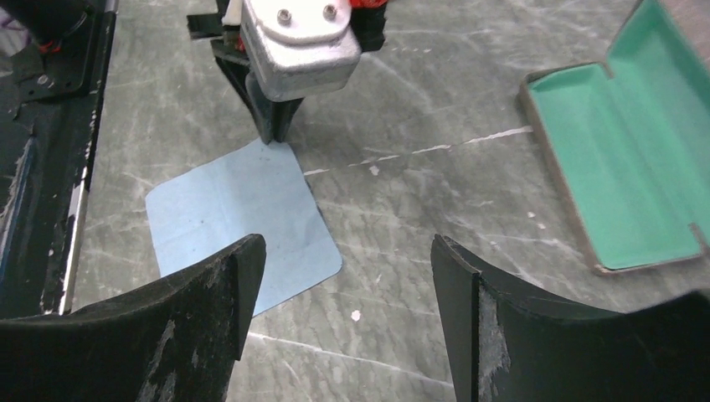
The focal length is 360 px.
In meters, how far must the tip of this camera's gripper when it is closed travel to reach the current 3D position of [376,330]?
0.124

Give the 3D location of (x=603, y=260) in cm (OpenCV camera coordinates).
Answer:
(15.8, 4.0, 23.6)

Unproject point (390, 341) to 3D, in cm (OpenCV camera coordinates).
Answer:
(2.0, 9.6, 24.5)

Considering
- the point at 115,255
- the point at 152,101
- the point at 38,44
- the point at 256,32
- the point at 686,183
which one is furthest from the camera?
the point at 38,44

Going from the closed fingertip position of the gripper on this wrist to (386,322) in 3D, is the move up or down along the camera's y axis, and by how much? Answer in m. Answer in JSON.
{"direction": "down", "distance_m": 0.066}

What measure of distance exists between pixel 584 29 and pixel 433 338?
295 mm

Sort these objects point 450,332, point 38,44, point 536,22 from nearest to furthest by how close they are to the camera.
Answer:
point 450,332 < point 536,22 < point 38,44

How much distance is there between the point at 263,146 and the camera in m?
0.316

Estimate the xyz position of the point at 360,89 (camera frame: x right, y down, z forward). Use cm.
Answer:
(-0.1, -9.9, 32.6)

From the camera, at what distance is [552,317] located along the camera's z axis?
0.063 m

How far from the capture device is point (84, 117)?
0.356 meters

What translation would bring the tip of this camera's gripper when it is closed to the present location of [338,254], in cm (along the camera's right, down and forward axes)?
(-1.1, 2.2, 12.2)

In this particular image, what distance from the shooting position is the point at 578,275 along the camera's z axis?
24.5 centimetres

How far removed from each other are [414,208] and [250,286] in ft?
0.555

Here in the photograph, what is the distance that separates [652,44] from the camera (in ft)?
0.792

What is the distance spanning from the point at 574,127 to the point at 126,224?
37.5 centimetres

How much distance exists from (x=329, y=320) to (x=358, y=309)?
2.2cm

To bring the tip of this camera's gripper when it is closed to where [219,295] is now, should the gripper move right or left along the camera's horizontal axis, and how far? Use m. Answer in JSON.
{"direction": "left", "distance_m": 0.034}

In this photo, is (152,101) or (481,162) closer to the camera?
(481,162)

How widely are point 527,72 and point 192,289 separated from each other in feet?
1.036

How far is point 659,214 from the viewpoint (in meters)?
0.249

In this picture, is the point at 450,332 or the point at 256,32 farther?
the point at 256,32

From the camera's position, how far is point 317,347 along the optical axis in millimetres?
250

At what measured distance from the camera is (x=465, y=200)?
0.275 metres

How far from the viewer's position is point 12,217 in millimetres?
319

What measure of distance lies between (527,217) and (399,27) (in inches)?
8.41

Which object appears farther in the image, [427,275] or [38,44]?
[38,44]
